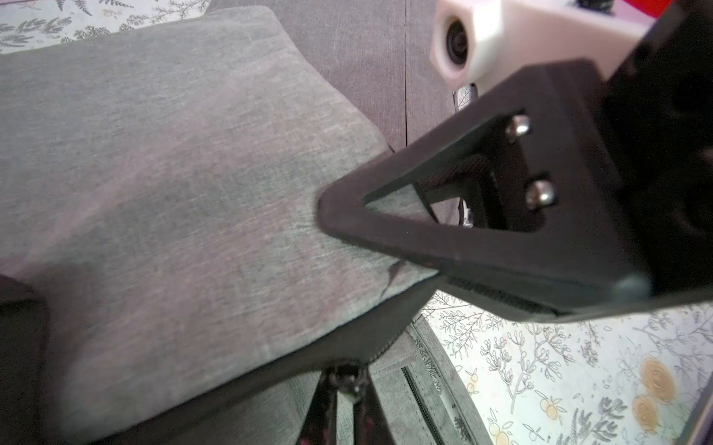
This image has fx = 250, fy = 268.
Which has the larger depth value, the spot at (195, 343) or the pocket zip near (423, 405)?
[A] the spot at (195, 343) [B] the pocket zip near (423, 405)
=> B
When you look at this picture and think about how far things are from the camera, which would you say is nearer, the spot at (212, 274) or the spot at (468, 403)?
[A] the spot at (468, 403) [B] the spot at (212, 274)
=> B
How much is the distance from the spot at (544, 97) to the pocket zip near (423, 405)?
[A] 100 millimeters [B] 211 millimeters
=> B
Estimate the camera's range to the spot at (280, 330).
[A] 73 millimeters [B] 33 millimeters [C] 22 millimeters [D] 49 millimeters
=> A
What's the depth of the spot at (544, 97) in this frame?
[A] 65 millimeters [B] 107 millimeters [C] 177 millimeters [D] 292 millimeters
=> A
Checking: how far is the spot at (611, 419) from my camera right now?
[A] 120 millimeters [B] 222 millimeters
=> B
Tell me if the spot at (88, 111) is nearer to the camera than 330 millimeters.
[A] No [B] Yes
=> B
